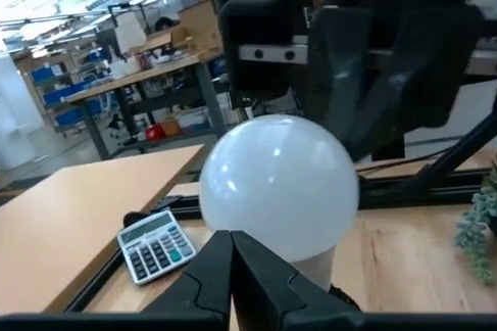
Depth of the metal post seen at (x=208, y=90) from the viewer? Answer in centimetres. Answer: approx. 266.9 centimetres
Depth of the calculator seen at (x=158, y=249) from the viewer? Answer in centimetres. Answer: approx. 61.3 centimetres
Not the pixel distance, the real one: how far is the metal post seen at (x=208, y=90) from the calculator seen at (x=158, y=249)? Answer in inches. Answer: approx. 88.4 inches
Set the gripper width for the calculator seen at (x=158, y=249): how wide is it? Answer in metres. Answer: approx. 0.119 metres
